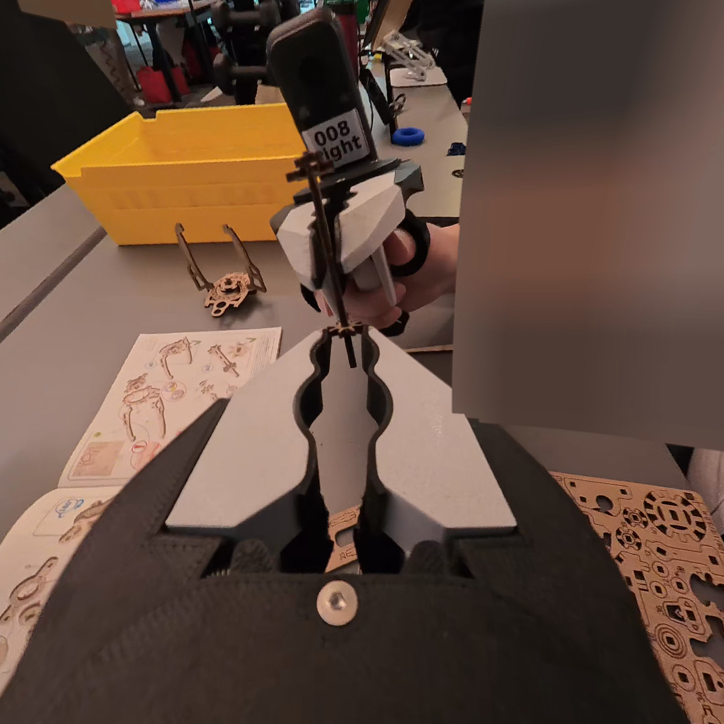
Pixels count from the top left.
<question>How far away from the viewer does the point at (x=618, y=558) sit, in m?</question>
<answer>The camera is 0.203 meters from the point at (x=618, y=558).</answer>
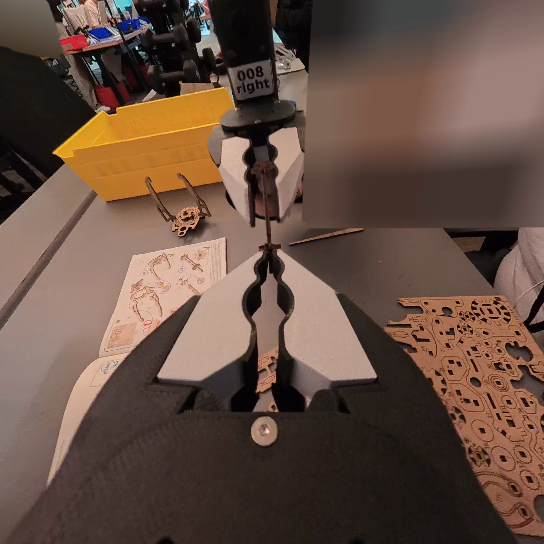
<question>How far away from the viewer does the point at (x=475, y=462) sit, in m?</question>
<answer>The camera is 0.159 meters from the point at (x=475, y=462).</answer>
